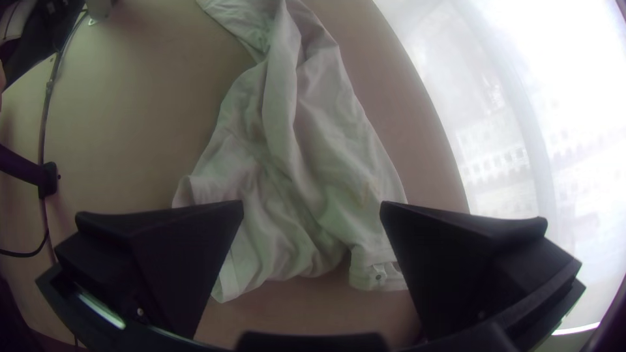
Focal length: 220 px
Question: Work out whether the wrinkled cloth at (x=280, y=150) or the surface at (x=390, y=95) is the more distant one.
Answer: The surface at (x=390, y=95) is further away.

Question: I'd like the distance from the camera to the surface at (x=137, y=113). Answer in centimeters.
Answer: It's 22.3 cm away.

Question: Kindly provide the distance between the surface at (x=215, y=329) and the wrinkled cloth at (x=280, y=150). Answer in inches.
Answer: Estimated: 9.4 in.

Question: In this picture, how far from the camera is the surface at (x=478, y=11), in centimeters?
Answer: Depth: 43.4 cm.

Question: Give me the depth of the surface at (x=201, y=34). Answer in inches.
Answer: The depth is 11.5 in.

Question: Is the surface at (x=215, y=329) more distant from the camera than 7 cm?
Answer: yes

